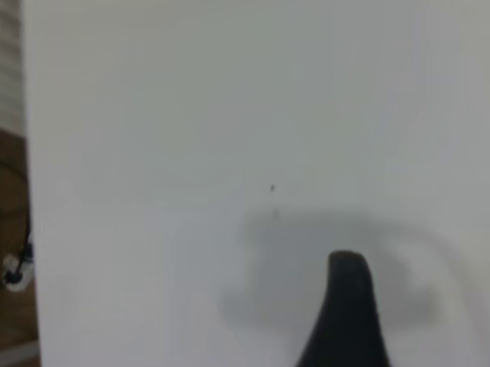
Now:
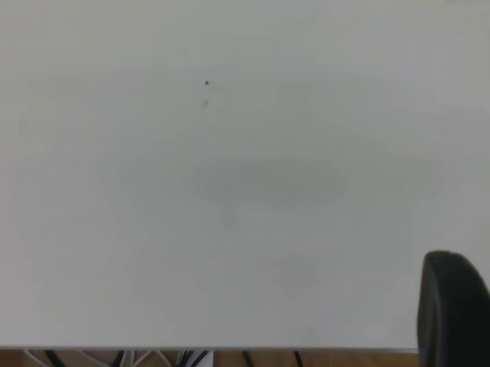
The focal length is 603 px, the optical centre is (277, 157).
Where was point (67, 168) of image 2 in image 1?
[150, 311]
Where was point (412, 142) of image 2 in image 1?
out of view
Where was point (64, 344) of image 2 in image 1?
out of view
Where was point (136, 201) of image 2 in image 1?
[226, 340]
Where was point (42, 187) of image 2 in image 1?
[133, 336]
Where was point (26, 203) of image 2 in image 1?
[122, 355]
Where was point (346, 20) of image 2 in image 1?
[407, 85]
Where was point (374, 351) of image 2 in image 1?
out of view
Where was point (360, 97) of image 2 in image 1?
[438, 184]
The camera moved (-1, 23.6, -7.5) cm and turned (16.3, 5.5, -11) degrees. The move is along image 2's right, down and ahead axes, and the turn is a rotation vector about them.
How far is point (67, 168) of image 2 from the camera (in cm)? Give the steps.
Match in image 1: (150, 311)
Lens distortion: small
Corrected for the turn = (150, 311) rotated by (-16.3, -5.5, 11) degrees = (19, 482)
Parallax in y = 482 − 168 = 314 px
Pixels from centre = 482 − 157 = 325 px
Depth = (focal length × move down − pixels from centre × move ahead) ÷ parallax = (603 × 23.6 − 325 × (-7.5)) ÷ 314 = (14230.8 − (-2437.5)) ÷ 314 = 16668.3 ÷ 314 = 53.1 cm
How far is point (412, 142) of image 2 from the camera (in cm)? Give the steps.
Match in image 1: out of view, so can't triangulate
Depth by eye ≈ 53.0 cm
